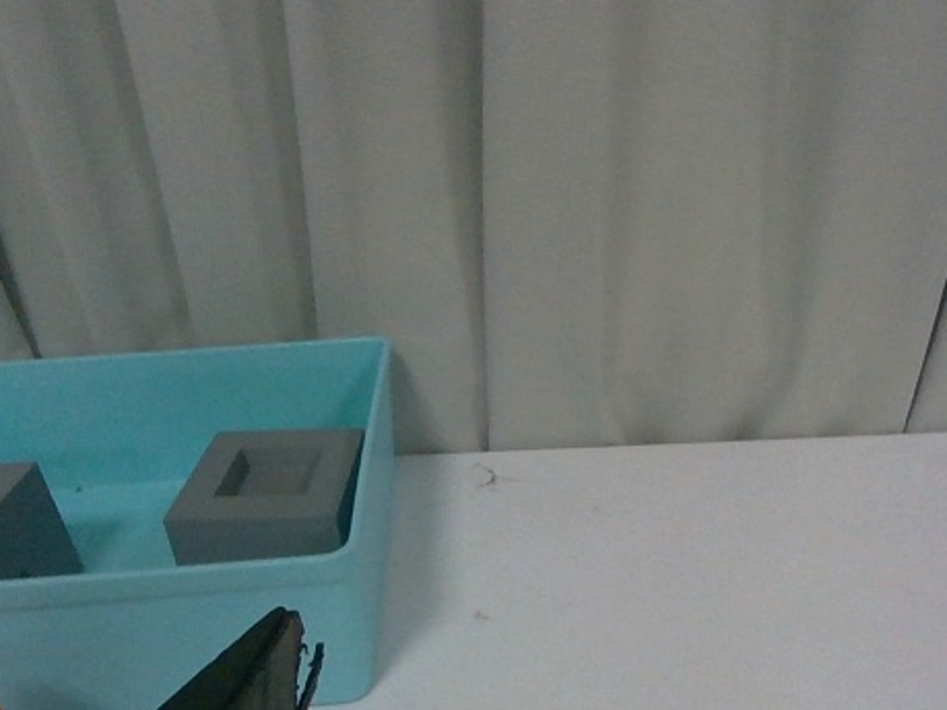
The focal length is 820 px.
The gripper's remaining advance to be level with the gray square-recess cube at 267,494 is 0.30 m.
The lateral shift required before the jaws line up with the gray square-recess cube at 267,494 is 0.16 m to the left.
To be in line with the blue box at 87,649, the fingertips should slide 0.22 m to the left.
To point right at the blue box at 87,649, the image-frame shift for the gripper is down.
